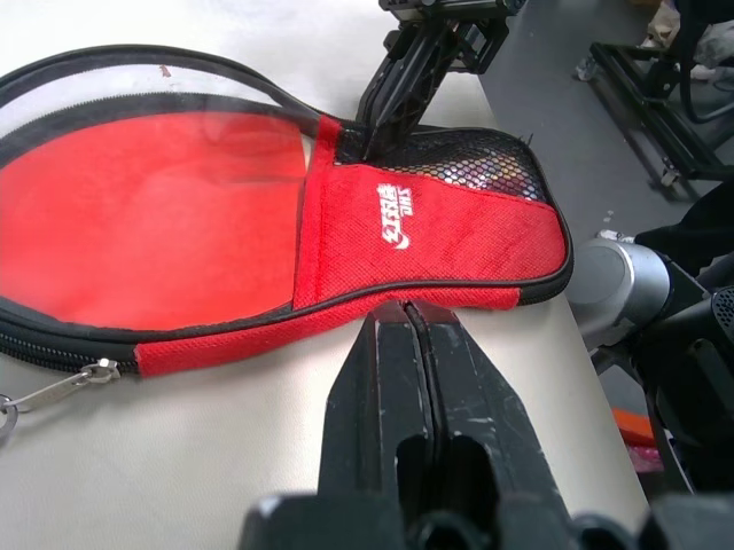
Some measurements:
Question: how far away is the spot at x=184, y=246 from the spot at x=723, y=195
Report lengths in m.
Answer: That's roughly 1.107 m.

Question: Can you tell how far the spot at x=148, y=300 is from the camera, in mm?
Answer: About 172 mm.

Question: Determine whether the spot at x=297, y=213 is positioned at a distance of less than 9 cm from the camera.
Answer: Nope.

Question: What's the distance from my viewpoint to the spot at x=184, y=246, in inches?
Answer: The camera is 7.6 in from the spot at x=184, y=246.

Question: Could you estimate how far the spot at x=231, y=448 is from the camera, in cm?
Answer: Maybe 15.2 cm.

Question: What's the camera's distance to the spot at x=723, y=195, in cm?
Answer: That's 92.3 cm.

